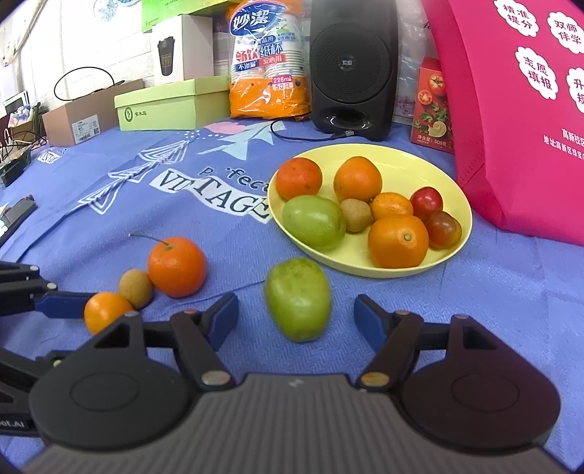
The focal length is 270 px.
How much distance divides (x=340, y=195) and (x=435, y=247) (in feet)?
0.290

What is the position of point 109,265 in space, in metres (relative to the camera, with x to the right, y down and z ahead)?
(-0.152, 0.026, 0.185)

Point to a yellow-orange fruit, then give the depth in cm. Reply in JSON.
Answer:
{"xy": [104, 315], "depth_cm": 12.0}

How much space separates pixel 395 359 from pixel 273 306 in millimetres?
84

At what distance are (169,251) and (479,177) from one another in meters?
0.256

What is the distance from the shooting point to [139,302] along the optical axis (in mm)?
150

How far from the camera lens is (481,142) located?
7.42 inches

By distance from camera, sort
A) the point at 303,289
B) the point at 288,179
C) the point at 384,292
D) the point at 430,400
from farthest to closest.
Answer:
the point at 288,179
the point at 384,292
the point at 303,289
the point at 430,400

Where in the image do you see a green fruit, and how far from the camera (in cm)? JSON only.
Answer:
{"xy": [298, 299], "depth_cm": 13.3}

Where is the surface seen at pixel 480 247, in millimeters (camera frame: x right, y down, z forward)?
(156, 11, 189)

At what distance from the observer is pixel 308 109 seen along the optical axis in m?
0.433

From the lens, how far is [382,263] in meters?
0.171

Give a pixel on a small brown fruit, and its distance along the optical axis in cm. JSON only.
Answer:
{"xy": [136, 288], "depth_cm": 15.0}

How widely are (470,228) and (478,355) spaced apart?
0.160 metres

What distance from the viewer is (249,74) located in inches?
16.09

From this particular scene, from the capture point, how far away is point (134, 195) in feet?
0.879

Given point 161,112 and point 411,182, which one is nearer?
point 411,182

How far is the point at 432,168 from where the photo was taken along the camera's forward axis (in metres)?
0.256

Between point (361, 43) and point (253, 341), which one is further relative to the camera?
point (361, 43)

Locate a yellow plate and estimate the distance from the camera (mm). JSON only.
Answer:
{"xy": [453, 182], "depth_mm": 232}

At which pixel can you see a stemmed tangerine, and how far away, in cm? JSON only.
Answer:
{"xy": [177, 266], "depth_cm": 15.3}

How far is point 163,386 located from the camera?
0.049m
